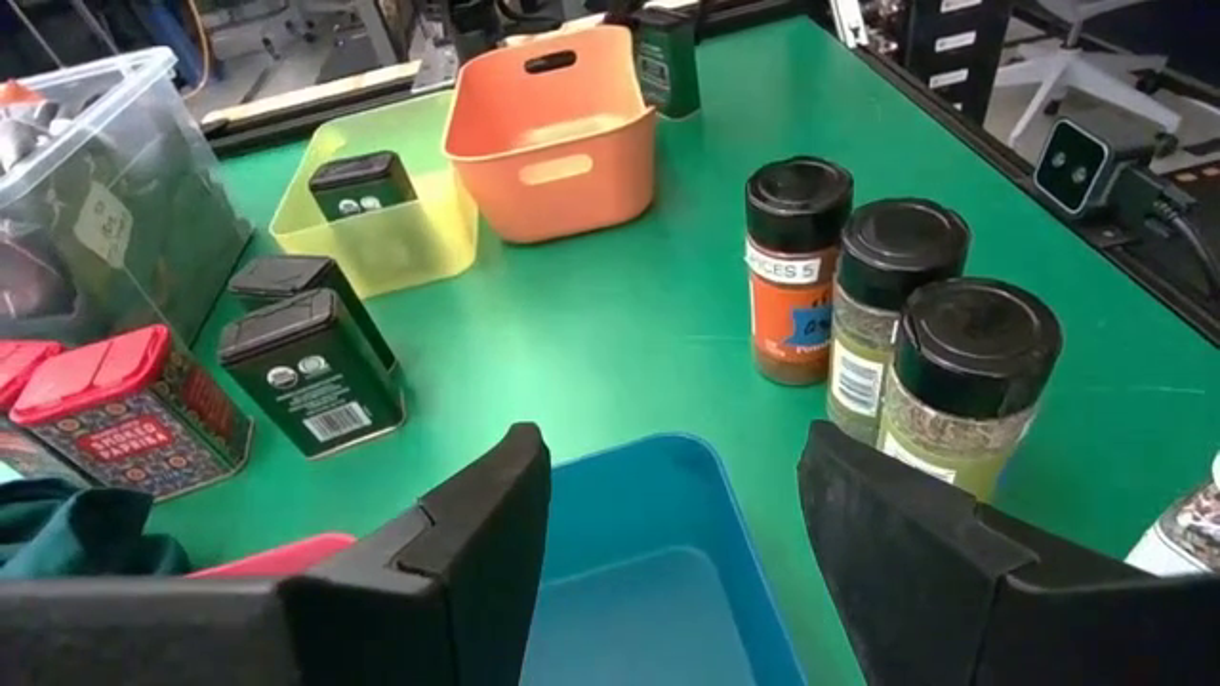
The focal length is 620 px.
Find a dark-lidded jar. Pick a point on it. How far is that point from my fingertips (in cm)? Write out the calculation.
Where the fingertips would meet: pixel (673, 457), depth ≈ 11.0 cm
Dark-lidded jar: pixel (904, 246), depth ≈ 21.8 cm
Ahead = object depth - fingertip depth = 21.8 - 11.0 = 10.8 cm
Right of the fingertips ≈ 9.2 cm
Down from the fingertips ≈ -5.5 cm
Straight-line distance = √(ahead² + right² + down²) = √(10.8² + 9.2² + (-5.5)²) = 15.2 cm
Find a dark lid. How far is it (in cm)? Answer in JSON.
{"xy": [980, 336], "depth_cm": 18.2}
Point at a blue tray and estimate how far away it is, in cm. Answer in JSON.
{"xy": [654, 616], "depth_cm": 24.6}
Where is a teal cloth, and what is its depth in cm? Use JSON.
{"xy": [73, 534], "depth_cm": 23.9}
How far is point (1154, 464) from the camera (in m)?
0.26
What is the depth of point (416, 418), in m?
0.36
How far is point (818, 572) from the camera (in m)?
0.25
